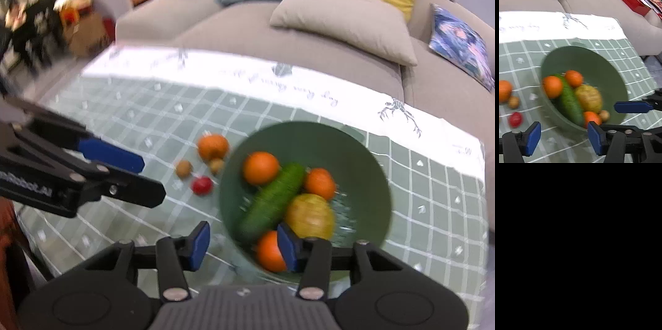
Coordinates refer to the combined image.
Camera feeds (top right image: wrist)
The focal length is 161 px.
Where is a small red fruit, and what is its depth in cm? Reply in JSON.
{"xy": [515, 119], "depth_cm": 27.1}
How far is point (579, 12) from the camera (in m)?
0.627
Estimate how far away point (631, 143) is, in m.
0.090
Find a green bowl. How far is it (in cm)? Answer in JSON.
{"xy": [608, 74], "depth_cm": 36.6}
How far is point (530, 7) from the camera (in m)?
0.517
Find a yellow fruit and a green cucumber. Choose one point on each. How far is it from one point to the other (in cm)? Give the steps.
Yellow fruit: at (589, 98), depth ≈ 30.8 cm
Green cucumber: at (570, 102), depth ≈ 28.2 cm
Difference across the image ≈ 3.9 cm
Depth difference = 30.8 - 28.2 = 2.6 cm
Straight-line distance = sqrt(difference across the image^2 + depth difference^2) = sqrt(3.9^2 + 2.6^2) = 4.7 cm
